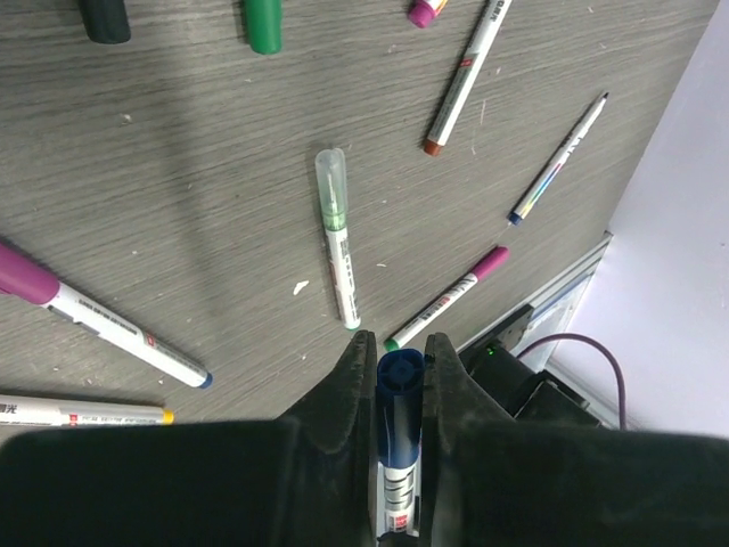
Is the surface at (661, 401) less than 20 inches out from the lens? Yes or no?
No

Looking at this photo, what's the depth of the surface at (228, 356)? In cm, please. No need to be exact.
It's 27 centimeters away.

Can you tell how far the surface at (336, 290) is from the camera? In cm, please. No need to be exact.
Estimated at 29 centimeters.

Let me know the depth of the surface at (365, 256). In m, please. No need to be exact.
The surface at (365, 256) sits about 0.30 meters away.

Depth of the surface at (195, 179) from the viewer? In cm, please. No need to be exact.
Close to 19 centimeters.

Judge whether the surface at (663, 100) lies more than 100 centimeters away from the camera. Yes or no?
No

